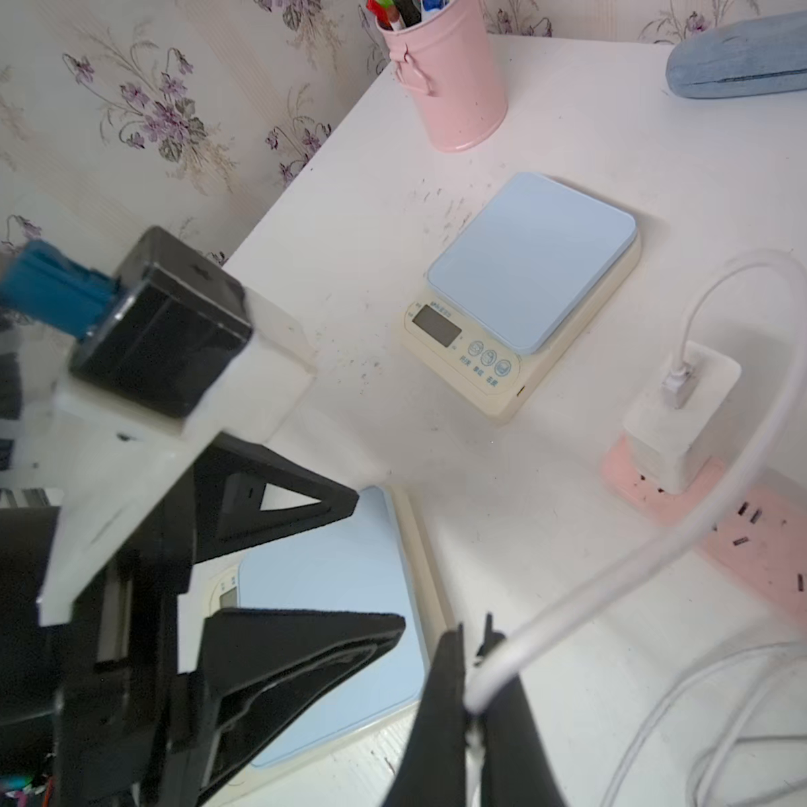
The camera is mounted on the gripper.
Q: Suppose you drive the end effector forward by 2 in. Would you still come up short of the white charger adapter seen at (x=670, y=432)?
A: yes
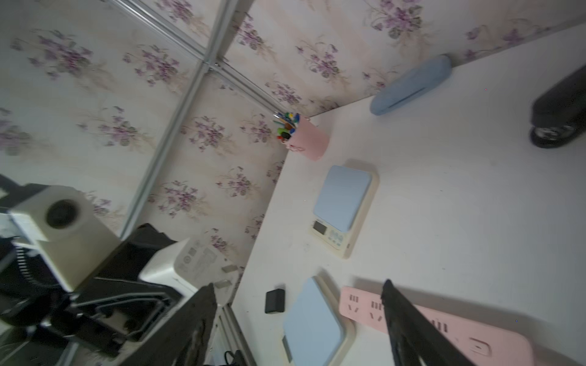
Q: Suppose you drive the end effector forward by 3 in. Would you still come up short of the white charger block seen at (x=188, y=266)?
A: no
